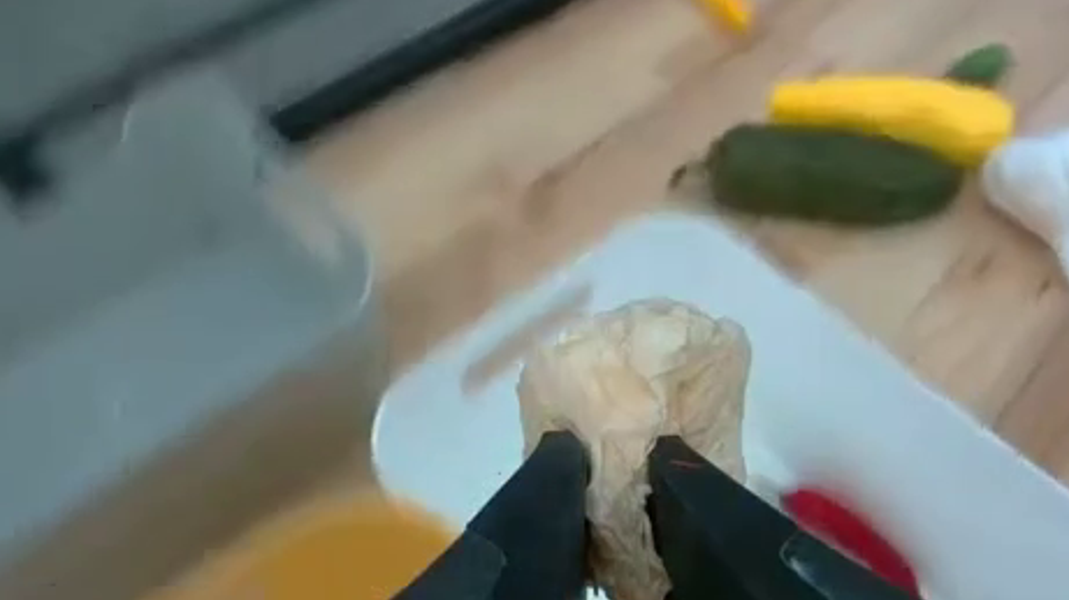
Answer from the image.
After turning the image 90 degrees clockwise, is the white garlic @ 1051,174 below or above the red chili @ 840,522? Answer in JSON. -> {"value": "below"}
After rotating the image 360 degrees, does the white garlic appear to the left of the red chili @ 840,522? Answer in JSON. -> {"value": "no"}
Trimming the image upward from its lower edge, which of the red chili @ 840,522 or the white garlic is the last to be trimmed off? Answer in JSON. -> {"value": "the white garlic"}
If you guide a person facing the camera toward the green cucumber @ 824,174 by clock directions, with 12 straight ahead, is it closer to 9 o'clock or 3 o'clock? Answer in JSON. -> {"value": "9 o'clock"}
